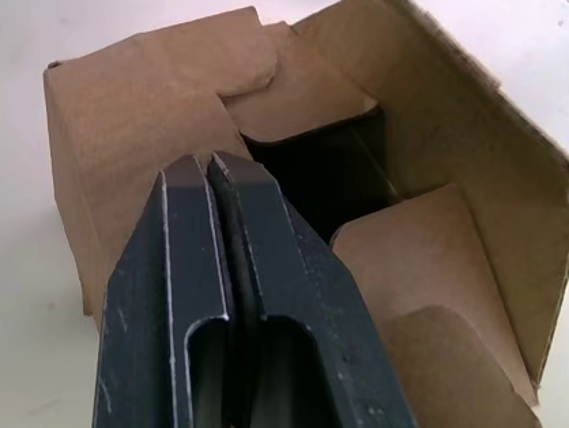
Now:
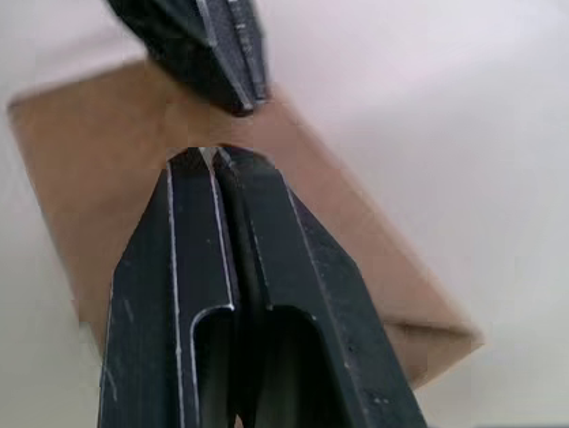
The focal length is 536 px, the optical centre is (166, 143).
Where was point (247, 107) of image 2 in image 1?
moved
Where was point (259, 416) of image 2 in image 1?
on the gripper
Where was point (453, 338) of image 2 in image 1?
moved
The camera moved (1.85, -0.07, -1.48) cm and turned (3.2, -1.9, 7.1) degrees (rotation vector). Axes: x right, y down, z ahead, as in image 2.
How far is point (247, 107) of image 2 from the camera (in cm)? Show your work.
Same point in image 1: it moved, so can't triangulate
Estimated depth ≈ 12.2 cm
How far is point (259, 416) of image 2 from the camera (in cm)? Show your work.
Same point in image 1: it moves with the camera, so can't triangulate
Estimated depth ≈ 6.4 cm
